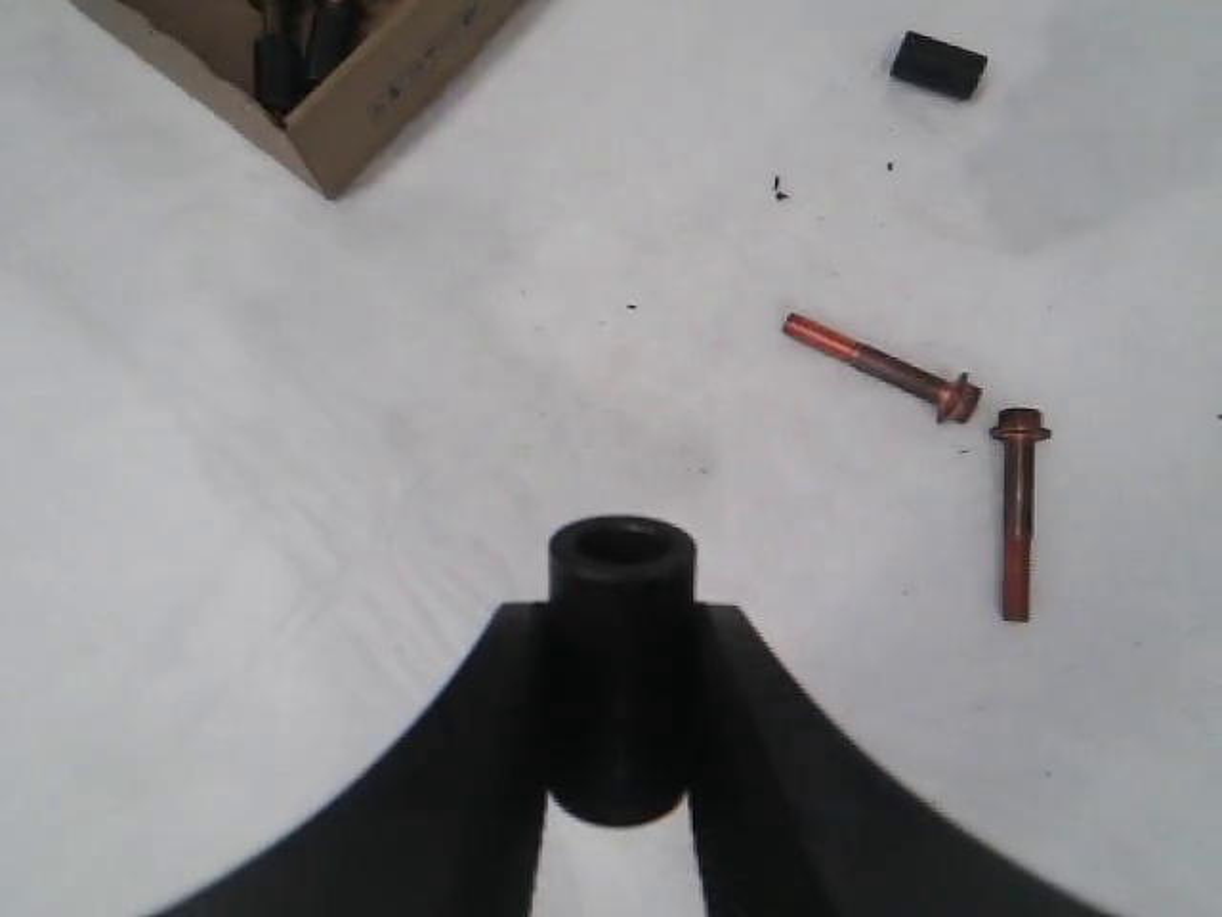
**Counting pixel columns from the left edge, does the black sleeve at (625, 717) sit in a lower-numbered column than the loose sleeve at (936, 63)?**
yes

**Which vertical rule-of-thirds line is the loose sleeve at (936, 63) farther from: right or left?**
left

